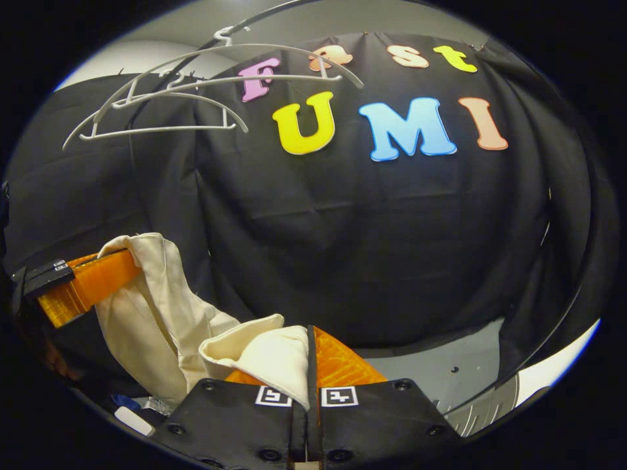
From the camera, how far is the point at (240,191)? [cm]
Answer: 87.1 cm.
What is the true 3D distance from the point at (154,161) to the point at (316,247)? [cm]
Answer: 88.9 cm.
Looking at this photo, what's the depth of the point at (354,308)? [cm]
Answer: 82.4 cm.
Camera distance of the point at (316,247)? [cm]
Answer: 81.7 cm.
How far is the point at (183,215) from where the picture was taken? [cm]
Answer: 86.4 cm.
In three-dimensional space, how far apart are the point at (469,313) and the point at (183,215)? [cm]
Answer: 150.0 cm.
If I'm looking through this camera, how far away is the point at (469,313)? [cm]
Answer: 74.8 cm.
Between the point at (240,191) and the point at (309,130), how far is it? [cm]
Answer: 42.5 cm.
